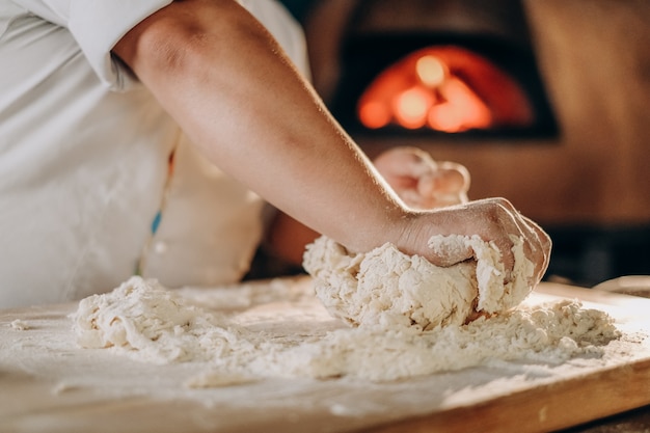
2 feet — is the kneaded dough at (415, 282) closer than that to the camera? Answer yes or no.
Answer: No
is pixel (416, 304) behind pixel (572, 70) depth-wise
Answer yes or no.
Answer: No
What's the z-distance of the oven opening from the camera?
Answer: About 8.2 feet
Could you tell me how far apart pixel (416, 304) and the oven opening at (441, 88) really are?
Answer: About 5.1 feet
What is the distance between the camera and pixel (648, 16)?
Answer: About 8.1 feet
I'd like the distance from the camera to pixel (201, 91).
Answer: About 3.4 feet
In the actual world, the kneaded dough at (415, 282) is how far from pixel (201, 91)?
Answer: About 0.9 feet
